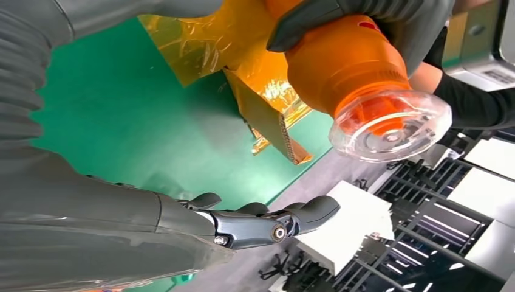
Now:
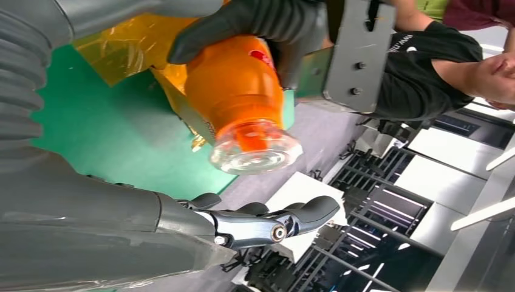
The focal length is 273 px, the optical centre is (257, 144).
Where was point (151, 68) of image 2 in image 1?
[224, 69]
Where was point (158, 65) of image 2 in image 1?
[232, 65]
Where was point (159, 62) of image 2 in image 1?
[233, 62]
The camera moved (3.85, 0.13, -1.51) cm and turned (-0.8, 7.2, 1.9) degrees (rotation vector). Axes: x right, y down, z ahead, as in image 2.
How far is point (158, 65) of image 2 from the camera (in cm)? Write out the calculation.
Match in image 1: (232, 65)
Lens distortion: small
Without the rotation = (232, 65) rotated by (0.8, -7.2, -1.9) degrees = (194, 61)
Parallax in x = 194 - 158 = 36 px
Pixels from centre = 194 - 257 = -63 px
Depth = (focal length * move right - pixels from centre * move ahead) / parallax = (273 * 3.85 - (-63) * (-1.51)) / 36 = (1051.05 - 95.13) / 36 = 955.92 / 36 = 26.6 cm
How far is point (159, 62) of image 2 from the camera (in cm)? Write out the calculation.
Match in image 1: (233, 62)
Lens distortion: small
Without the rotation = (233, 62) rotated by (0.8, -7.2, -1.9) degrees = (195, 58)
Parallax in x = 195 - 159 = 36 px
Pixels from centre = 195 - 257 = -62 px
Depth = (focal length * move right - pixels from centre * move ahead) / parallax = (273 * 3.85 - (-62) * (-1.51)) / 36 = (1051.05 - 93.62) / 36 = 957.43 / 36 = 26.6 cm
